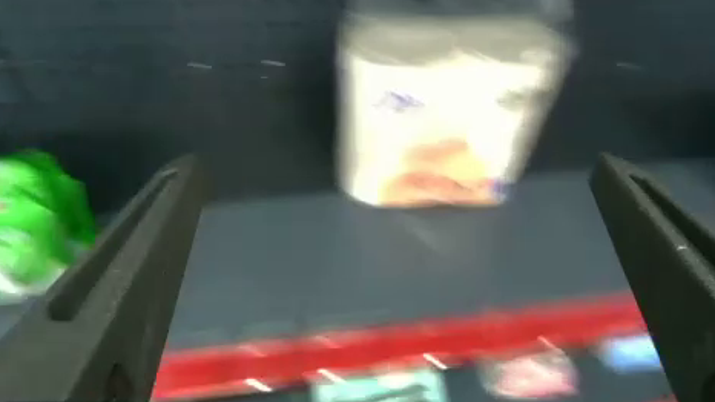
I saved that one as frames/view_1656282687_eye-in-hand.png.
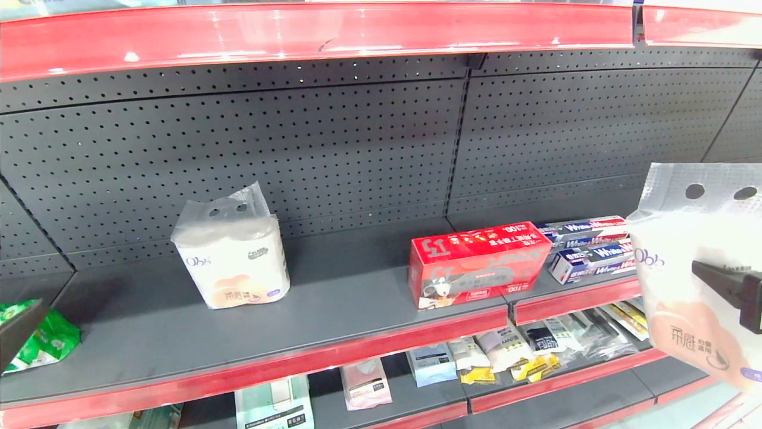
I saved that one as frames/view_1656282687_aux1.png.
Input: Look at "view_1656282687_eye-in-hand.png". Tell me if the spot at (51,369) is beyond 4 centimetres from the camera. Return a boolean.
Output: true
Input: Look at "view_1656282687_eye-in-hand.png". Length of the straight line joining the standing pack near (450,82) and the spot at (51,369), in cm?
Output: around 33.9 centimetres
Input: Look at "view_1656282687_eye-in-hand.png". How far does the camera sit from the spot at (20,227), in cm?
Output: around 34.8 centimetres
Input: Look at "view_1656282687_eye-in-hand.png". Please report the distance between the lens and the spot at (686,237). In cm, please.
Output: around 9.9 centimetres
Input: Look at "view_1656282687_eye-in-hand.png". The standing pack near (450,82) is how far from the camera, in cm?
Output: around 37.2 centimetres
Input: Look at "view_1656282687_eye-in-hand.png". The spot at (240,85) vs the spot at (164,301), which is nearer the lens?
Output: the spot at (164,301)
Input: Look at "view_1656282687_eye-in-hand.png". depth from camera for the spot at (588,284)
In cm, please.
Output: around 44.2 centimetres
